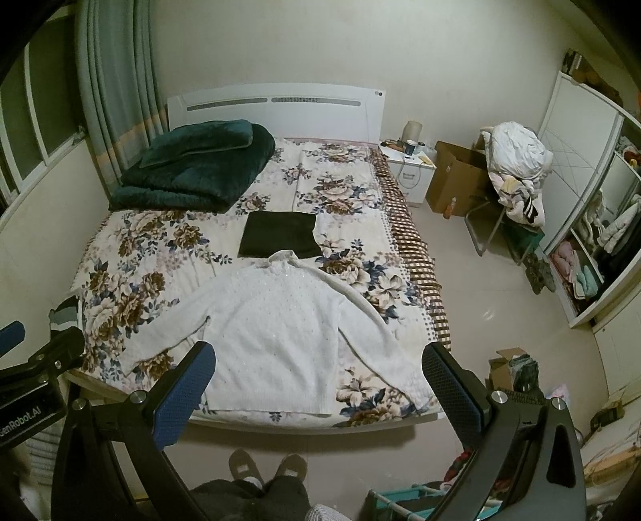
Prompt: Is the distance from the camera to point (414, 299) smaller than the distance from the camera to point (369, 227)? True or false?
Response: True

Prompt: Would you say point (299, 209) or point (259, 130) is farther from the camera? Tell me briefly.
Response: Point (259, 130), I'd say.

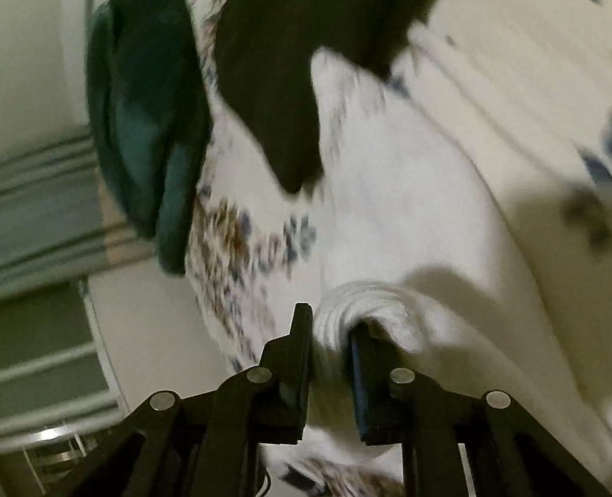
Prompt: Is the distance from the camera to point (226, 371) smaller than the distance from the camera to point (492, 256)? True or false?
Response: False

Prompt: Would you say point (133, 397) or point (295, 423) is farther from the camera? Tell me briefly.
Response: Point (133, 397), I'd say.

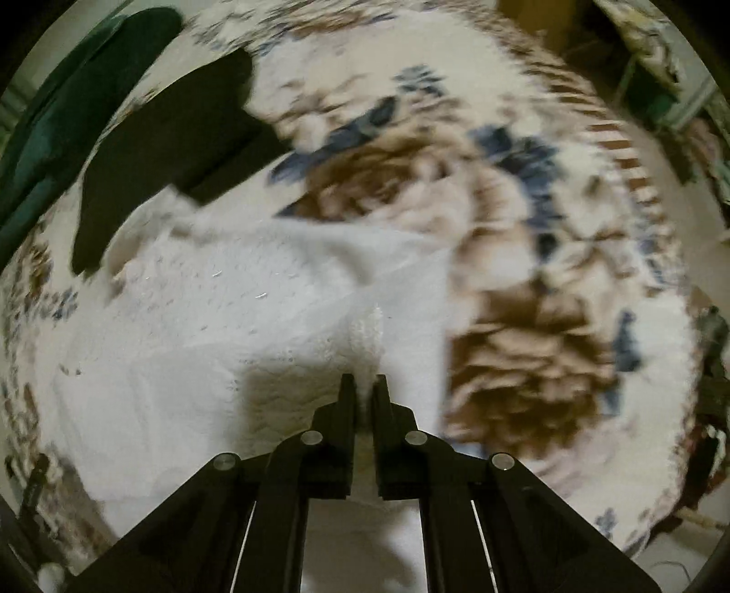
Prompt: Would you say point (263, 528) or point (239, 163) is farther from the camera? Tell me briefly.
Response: Point (239, 163), I'd say.

